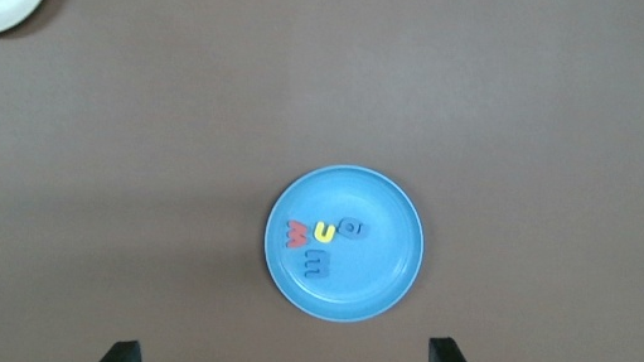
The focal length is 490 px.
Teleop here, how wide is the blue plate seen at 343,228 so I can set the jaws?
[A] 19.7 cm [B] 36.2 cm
[A] 19.7 cm

